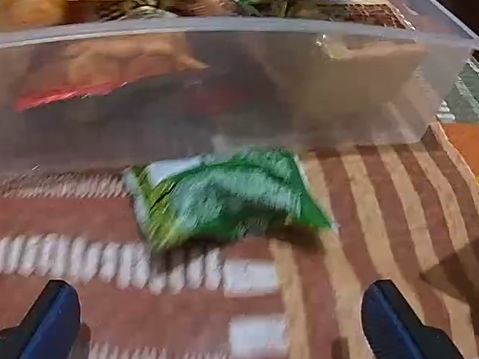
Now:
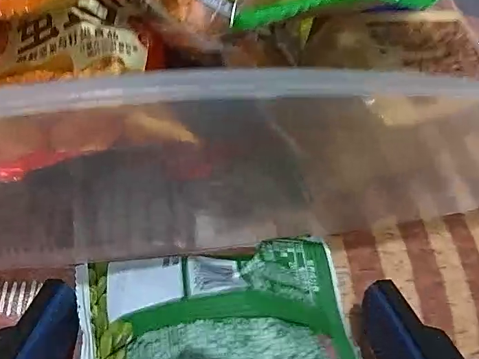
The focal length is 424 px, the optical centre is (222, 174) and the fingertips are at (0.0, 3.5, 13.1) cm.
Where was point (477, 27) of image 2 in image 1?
[396, 3]
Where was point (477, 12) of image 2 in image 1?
out of view
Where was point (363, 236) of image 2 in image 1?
[330, 151]
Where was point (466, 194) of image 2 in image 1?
[409, 131]
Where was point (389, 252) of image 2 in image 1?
[349, 161]
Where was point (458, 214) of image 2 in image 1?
[404, 144]
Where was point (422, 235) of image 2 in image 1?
[374, 153]
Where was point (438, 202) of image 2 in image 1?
[388, 136]
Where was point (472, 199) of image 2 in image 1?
[414, 134]
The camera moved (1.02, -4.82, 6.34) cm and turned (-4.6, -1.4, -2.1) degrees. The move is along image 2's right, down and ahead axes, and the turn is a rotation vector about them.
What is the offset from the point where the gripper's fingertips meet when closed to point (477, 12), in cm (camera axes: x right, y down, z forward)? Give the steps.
Match in image 1: out of view, so can't triangulate
Depth by eye ≈ 15.1 cm
Right of the camera ≈ 11.2 cm
Down from the camera ≈ -7.1 cm
From the fingertips = (right, down, depth) - fingertips = (11.2, -7.1, 15.1) - (0.0, 3.5, 13.1) = (11.2, -10.6, 2.0) cm
Would the fingertips close on that exact spot? no
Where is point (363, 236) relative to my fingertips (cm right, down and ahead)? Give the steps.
Match in image 1: (330, 151)
Lens distortion: small
With the camera's turn undone = (330, 151) rotated by (4.6, 1.4, 2.1) degrees = (343, 121)
Parallax in y = 121 - 236 = -115 px
Pixels from centre = 121 - 174 = -53 px
Depth = (focal length × move down - pixels from centre × move ahead) / parallax = (424 × (-4.82) - (-53) × 6.34) / (-115) = (-2043.68 - (-336.02)) / (-115) = -1707.66 / (-115) = 14.8 cm
Right of the camera ≈ 5.2 cm
Down from the camera ≈ 2.3 cm
From the fingertips = (right, down, depth) - fingertips = (5.2, 2.3, 14.8) - (0.0, 3.5, 13.1) = (5.2, -1.2, 1.7) cm
Would the fingertips close on that exact spot? no
